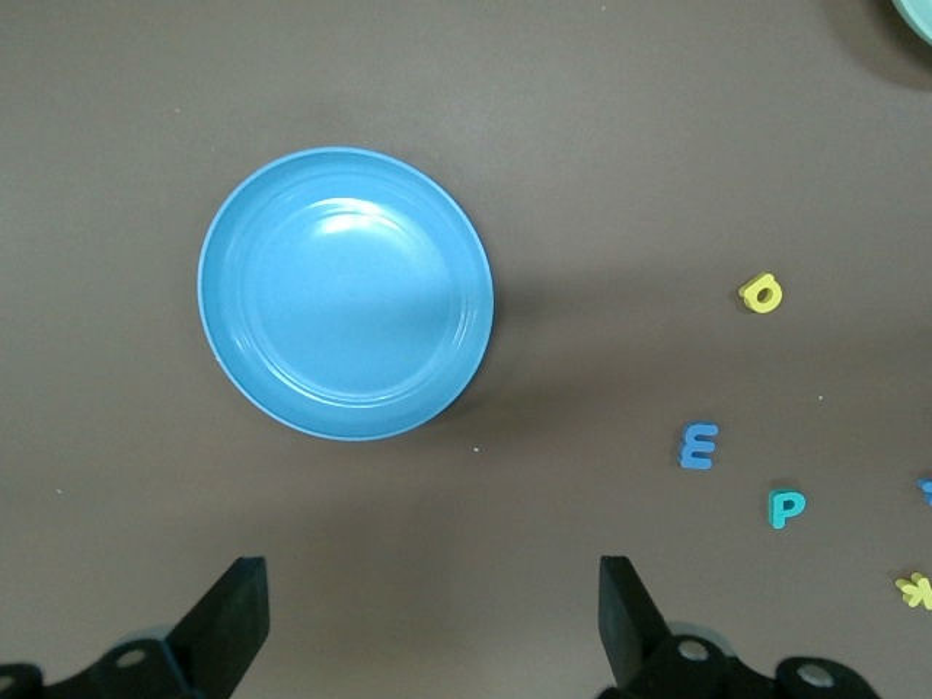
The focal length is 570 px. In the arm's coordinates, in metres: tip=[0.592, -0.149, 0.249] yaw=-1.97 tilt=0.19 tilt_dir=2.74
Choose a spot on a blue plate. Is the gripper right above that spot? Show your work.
Blue plate: at (344, 280)
Spot straight below the gripper: (455, 351)
Gap right in the image ≈ -0.076 m
Gap up in the image ≈ 0.051 m
Image right, in the arm's axes = (cos(yaw), sin(yaw)) = (cos(-1.97), sin(-1.97)) = (-0.389, -0.921)
Image up, in the arm's axes = (-sin(yaw), cos(yaw)) = (0.921, -0.389)
Move = gap right × image right + gap up × image up = -0.076 × (-0.389, -0.921) + 0.051 × (0.921, -0.389) = (0.077, 0.050) m
Target = tip + move = (0.592, -0.149) + (0.077, 0.050) = (0.669, -0.099) m
Length of the move = √(0.077² + 0.050²) = 0.092 m
Lined up (within 0.02 m)? 0.092 ≥ 0.02, so no
